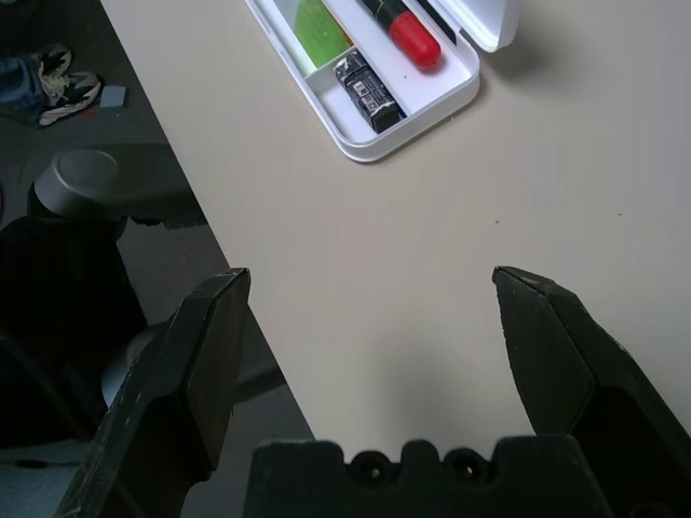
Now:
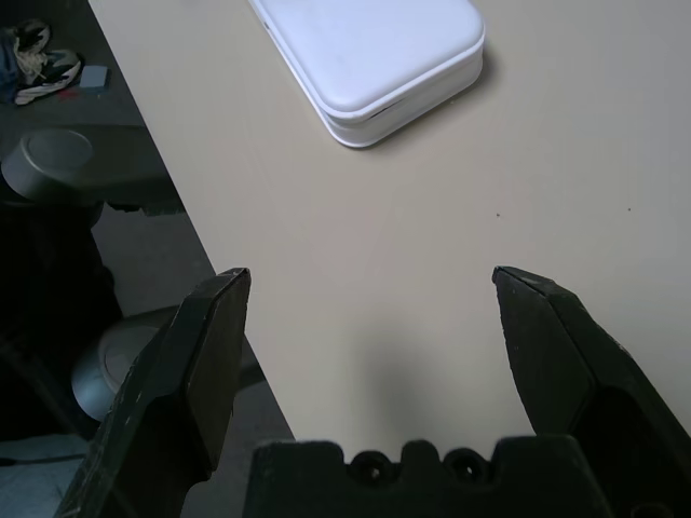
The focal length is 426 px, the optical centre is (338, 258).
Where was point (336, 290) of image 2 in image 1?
[348, 295]
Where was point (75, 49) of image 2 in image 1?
[95, 70]
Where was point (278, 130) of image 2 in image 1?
[291, 147]
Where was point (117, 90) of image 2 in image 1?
[135, 108]
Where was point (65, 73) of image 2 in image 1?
[86, 94]
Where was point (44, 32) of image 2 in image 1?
[66, 56]
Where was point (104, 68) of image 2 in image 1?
[122, 88]
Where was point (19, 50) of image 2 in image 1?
[44, 73]
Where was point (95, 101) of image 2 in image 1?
[115, 120]
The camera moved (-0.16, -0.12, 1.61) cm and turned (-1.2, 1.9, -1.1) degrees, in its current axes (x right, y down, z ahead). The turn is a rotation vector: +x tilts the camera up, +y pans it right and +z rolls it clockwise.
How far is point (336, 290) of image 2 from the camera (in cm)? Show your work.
In image 1: (348, 295)
Lens distortion: small
Corrected for the turn = (348, 295) rotated by (1.2, -1.9, 1.1) degrees = (333, 286)
Parallax in y = 286 − 290 = -4 px, too small to triangulate
Estimated depth ≈ 20.0 cm
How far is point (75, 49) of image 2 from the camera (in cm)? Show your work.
In image 1: (95, 70)
Lens distortion: small
Corrected for the turn = (95, 70) rotated by (1.2, -1.9, 1.1) degrees = (77, 50)
Parallax in x = 77 − 75 = 2 px, too small to triangulate
Estimated depth ≈ 135.2 cm
